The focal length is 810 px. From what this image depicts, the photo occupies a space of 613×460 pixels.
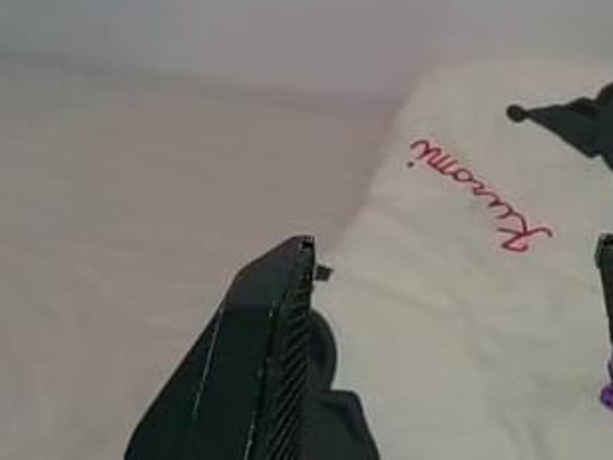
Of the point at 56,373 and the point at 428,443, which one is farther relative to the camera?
the point at 56,373

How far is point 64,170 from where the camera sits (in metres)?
0.876

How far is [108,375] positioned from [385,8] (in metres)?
0.483

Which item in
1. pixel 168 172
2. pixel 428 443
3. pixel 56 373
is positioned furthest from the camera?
pixel 168 172

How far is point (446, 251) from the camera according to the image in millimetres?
635

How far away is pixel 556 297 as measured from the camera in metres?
0.602

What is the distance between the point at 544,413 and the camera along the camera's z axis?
50.9 cm

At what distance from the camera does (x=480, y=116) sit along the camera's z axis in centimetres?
73.8

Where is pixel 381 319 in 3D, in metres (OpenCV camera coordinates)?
(0.054, 0.063, 0.576)

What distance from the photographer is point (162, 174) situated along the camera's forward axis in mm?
855

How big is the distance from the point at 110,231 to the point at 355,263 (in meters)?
0.286

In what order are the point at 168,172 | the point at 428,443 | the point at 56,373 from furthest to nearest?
the point at 168,172
the point at 56,373
the point at 428,443

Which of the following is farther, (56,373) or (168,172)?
(168,172)

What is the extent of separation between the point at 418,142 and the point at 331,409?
0.293 m

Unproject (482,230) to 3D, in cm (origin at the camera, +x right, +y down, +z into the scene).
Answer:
(14.6, -0.1, 65.7)

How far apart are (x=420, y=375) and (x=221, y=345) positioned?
18.56 inches

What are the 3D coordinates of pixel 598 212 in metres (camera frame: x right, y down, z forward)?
(0.249, -0.015, 0.666)

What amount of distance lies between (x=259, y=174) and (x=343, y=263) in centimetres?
24.3

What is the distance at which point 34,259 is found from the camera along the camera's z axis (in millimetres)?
786

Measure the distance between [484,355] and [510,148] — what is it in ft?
0.769

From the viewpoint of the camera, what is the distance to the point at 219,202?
0.814m

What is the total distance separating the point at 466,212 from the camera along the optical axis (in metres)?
0.669
